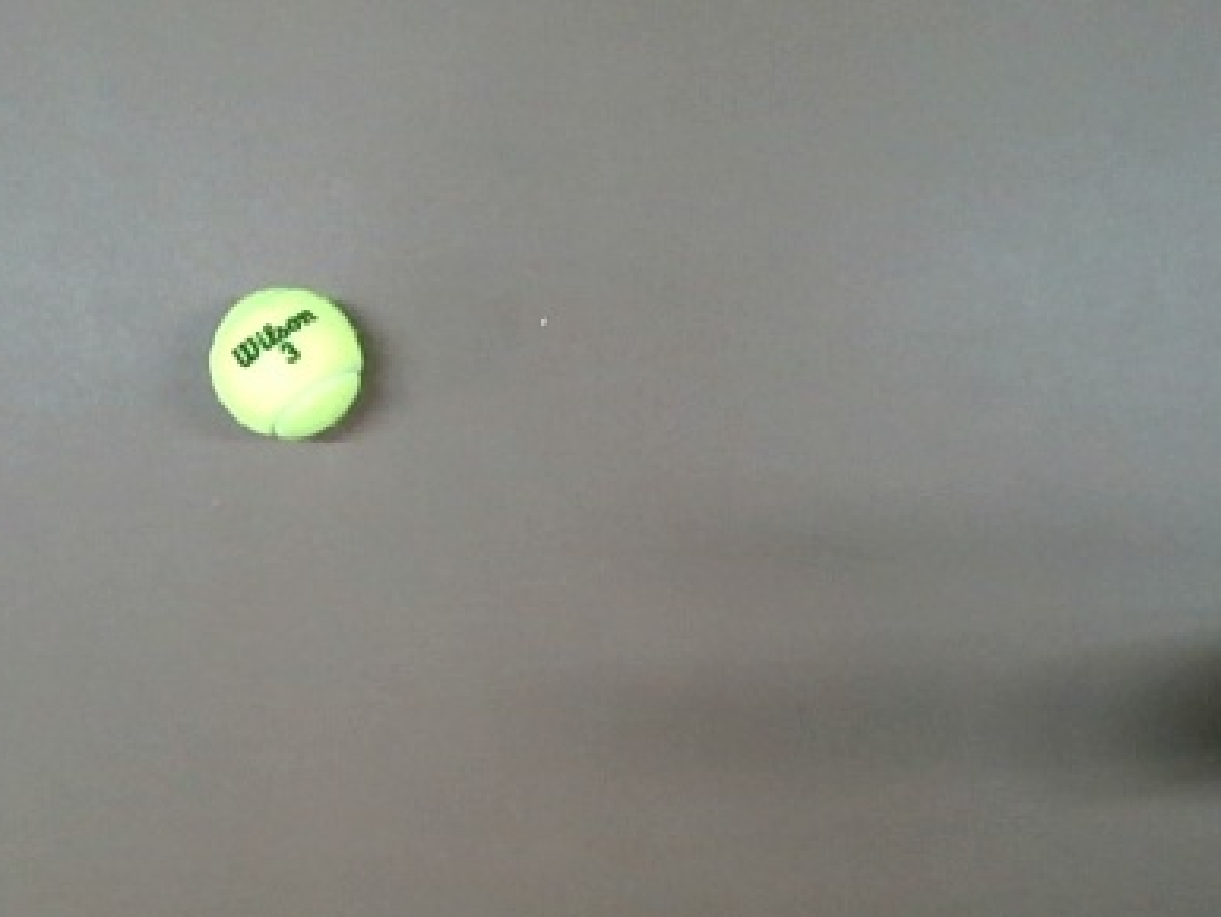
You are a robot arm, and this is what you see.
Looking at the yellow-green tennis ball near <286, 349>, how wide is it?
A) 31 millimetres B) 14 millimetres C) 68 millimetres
C) 68 millimetres
